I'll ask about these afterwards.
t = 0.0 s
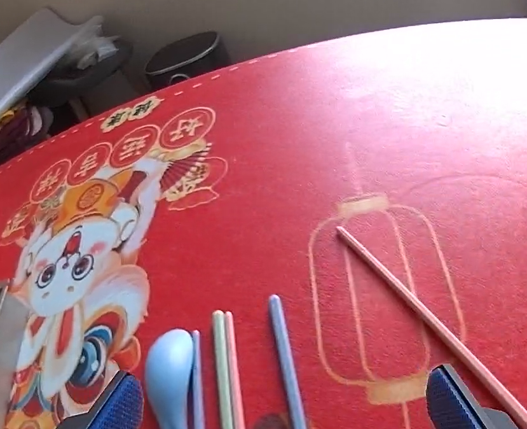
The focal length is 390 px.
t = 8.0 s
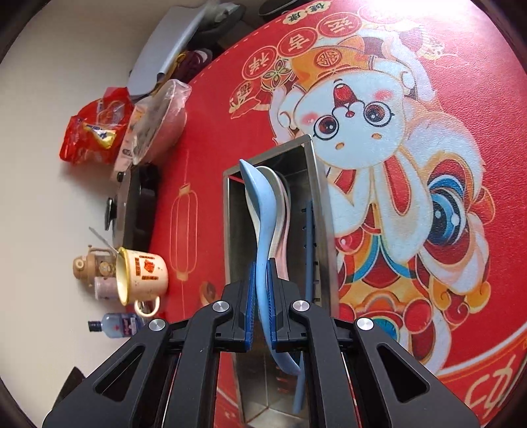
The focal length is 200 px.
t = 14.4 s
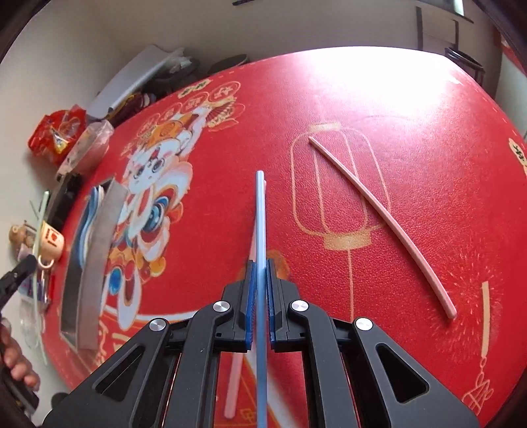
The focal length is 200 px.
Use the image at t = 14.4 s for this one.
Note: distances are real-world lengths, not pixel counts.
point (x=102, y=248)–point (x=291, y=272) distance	27 centimetres.
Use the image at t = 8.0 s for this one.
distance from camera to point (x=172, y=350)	6 centimetres.
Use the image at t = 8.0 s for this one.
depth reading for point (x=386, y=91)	14 centimetres.
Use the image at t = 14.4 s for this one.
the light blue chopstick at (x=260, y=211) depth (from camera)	15 centimetres.
